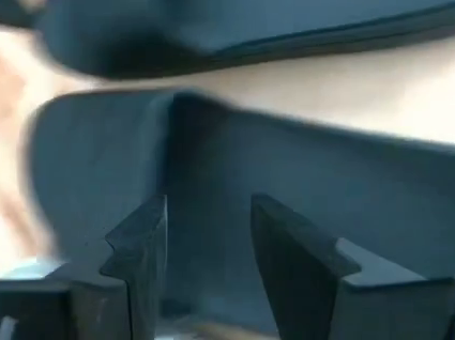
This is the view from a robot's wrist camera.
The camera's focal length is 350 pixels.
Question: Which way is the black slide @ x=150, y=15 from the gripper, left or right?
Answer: left

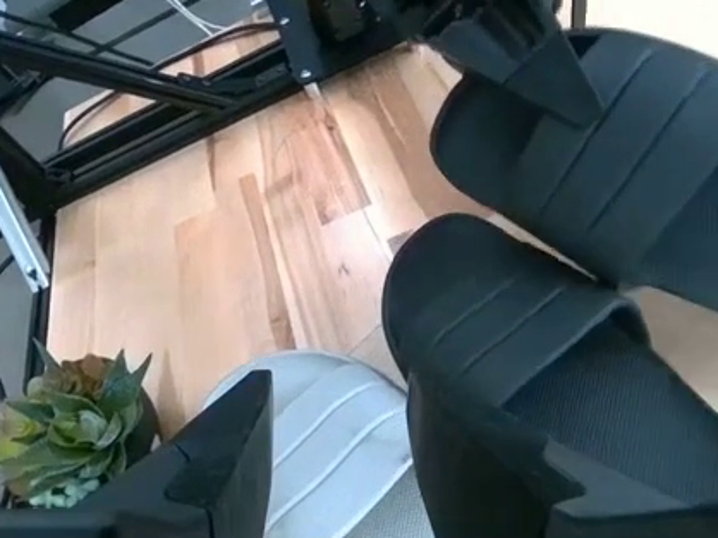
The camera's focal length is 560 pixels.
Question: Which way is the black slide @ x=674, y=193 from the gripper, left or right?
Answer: right

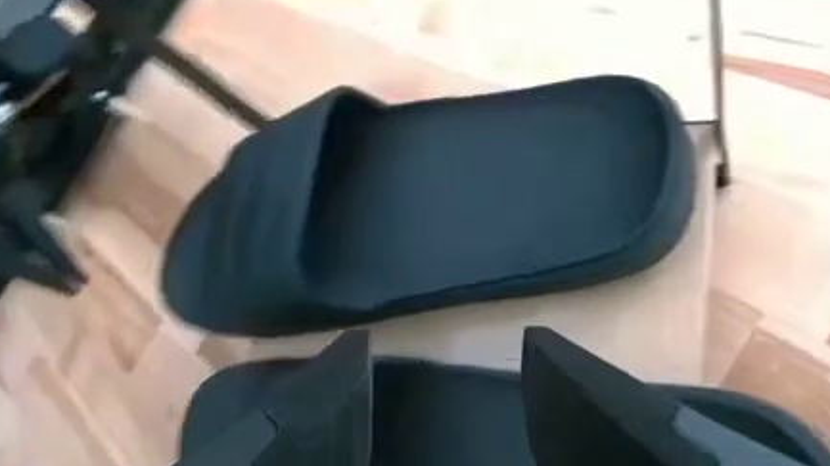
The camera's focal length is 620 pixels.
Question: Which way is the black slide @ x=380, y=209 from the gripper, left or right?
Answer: left

